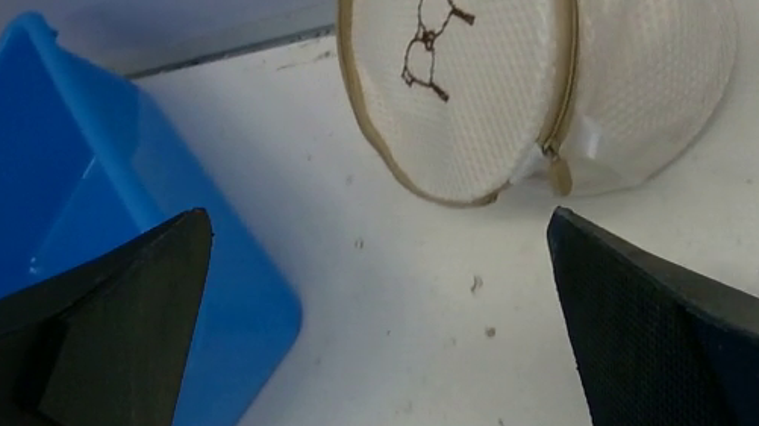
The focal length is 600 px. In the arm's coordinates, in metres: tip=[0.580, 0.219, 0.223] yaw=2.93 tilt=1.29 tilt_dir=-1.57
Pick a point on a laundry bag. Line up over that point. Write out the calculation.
Laundry bag: pixel (452, 25)
Going straight down, the gripper lands at: (612, 282)
Gap right in the image ~ -0.024 m
Gap up in the image ~ 0.103 m
Image right, in the arm's axes = (cos(yaw), sin(yaw)) = (cos(2.93), sin(2.93)) = (-0.978, 0.210)
Image up, in the arm's axes = (-sin(yaw), cos(yaw)) = (-0.210, -0.978)
Move = gap right * image right + gap up * image up = -0.024 * (-0.978, 0.210) + 0.103 * (-0.210, -0.978) = (0.002, -0.106) m
Target = tip + move = (0.580, 0.219) + (0.002, -0.106) = (0.582, 0.113) m
Distance to move = sqrt(0.002**2 + (-0.106)**2) = 0.106 m
Lined up before moving (within 0.02 m)? 0.106 >= 0.02, so no
